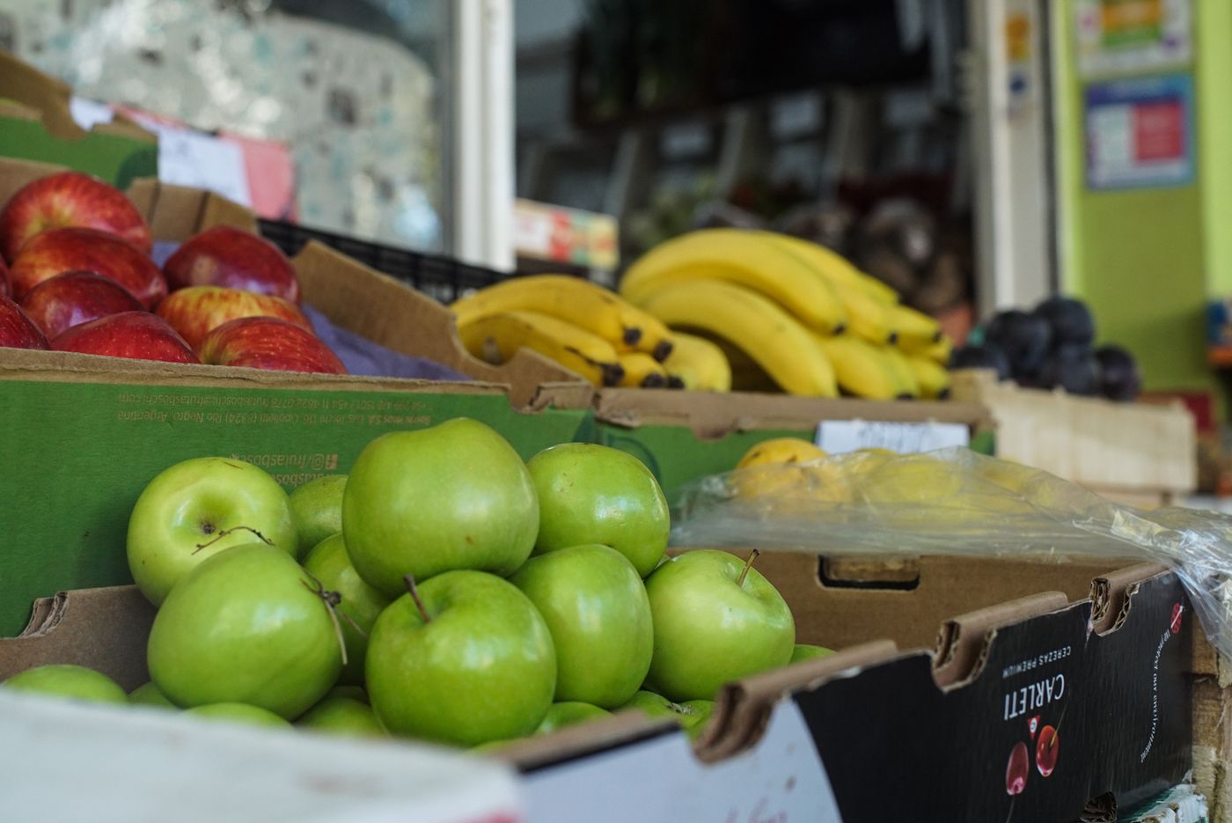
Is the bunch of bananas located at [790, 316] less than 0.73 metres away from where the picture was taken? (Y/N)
N
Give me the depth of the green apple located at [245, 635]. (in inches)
~34.3 inches
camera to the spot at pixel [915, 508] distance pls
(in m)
~1.168 metres
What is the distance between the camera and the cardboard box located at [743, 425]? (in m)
~1.333 metres
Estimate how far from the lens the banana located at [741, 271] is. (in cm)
~159.1 centimetres
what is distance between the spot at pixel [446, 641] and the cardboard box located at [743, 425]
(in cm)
~51.5 centimetres
